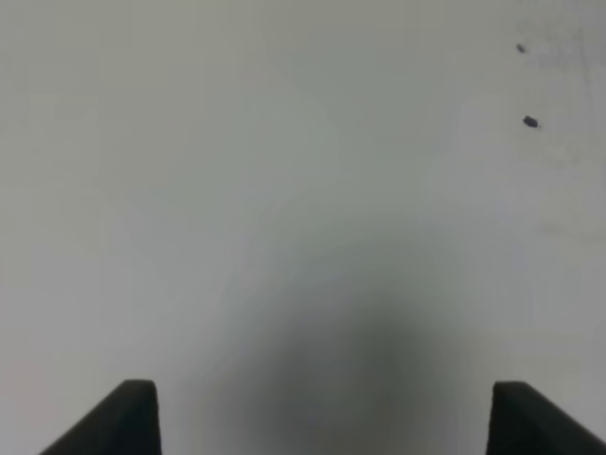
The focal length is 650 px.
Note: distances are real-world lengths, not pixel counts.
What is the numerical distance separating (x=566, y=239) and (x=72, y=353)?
0.900ft

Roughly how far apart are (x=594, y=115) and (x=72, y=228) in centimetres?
32.3

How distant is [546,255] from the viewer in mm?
370

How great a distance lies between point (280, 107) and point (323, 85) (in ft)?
0.107

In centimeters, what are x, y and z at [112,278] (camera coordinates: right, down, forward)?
(-9.8, 2.6, 34.1)

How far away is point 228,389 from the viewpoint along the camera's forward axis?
32.1cm

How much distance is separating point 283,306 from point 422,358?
0.252 ft

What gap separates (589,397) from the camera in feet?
1.095

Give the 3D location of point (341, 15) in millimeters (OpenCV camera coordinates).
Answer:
(26, -141, 441)

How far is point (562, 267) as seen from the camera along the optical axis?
0.367 metres

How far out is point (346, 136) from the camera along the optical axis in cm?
39.5

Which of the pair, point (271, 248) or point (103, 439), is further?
point (271, 248)

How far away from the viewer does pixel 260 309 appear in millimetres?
340

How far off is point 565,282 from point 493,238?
4.6 cm

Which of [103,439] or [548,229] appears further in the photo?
[548,229]

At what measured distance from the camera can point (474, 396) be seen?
0.358 ft

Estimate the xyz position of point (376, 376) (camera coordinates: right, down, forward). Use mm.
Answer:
(37, 75, 329)

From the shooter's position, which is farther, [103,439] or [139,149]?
[139,149]

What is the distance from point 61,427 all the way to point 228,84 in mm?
215

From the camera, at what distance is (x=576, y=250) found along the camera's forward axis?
1.225ft

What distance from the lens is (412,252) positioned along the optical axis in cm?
36.4
